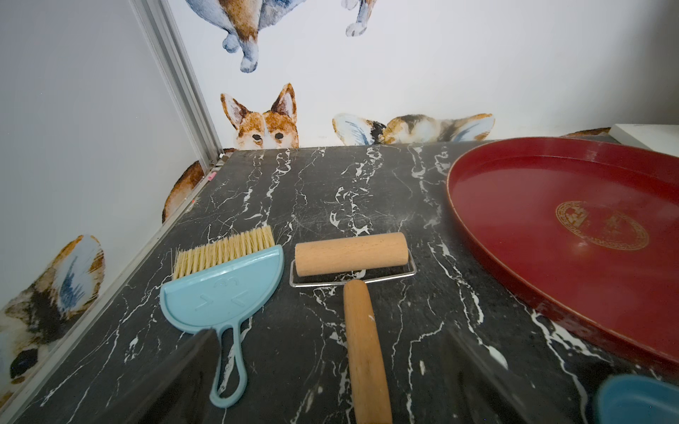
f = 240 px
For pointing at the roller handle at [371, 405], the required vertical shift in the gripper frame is down.
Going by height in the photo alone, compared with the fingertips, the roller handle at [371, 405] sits lower.
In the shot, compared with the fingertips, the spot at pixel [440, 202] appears higher.
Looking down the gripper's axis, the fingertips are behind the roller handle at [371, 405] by 14 mm.
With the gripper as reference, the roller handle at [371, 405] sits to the right.
